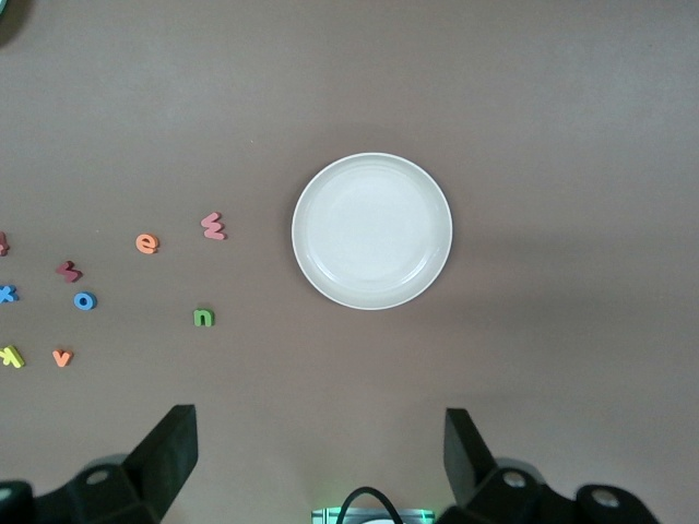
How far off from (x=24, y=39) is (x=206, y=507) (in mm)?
697

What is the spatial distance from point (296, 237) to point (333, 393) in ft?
0.79

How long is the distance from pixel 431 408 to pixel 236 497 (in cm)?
34.6

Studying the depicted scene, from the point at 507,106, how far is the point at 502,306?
0.26m

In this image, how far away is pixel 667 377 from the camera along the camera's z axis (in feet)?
1.97

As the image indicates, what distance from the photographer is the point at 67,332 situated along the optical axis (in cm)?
59.2

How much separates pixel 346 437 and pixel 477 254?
33.3 centimetres

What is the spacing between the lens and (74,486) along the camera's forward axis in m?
0.10

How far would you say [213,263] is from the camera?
22.10 inches

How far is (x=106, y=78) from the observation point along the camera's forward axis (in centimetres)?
50.1

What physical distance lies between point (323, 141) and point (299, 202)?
0.08 m

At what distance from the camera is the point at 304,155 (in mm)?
522

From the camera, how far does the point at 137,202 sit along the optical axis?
1.771 feet

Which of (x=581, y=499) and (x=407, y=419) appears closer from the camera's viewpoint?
(x=581, y=499)

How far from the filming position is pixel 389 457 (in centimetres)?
64.4

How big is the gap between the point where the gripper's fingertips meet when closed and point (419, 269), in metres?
0.40

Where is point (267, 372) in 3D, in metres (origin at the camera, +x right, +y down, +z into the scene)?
(-0.122, 0.157, 0.607)

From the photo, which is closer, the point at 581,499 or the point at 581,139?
the point at 581,499

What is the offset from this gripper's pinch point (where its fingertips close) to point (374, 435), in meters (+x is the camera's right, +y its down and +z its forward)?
(0.044, 0.198, 0.469)

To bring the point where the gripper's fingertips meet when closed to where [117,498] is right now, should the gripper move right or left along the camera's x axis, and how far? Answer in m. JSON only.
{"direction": "left", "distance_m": 0.044}

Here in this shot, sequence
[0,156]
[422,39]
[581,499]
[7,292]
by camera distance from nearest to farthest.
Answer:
1. [581,499]
2. [422,39]
3. [0,156]
4. [7,292]

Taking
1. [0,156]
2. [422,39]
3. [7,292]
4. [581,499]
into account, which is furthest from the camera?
[7,292]

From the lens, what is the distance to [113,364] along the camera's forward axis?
0.60 m

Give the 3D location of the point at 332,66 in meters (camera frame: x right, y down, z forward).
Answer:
(-0.023, -0.232, 0.494)

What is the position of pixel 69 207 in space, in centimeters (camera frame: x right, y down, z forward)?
(-36.7, -7.2, 54.3)

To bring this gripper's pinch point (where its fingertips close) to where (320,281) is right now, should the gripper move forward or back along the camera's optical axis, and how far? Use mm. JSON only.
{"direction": "forward", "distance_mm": 384}

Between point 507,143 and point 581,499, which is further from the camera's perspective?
point 507,143
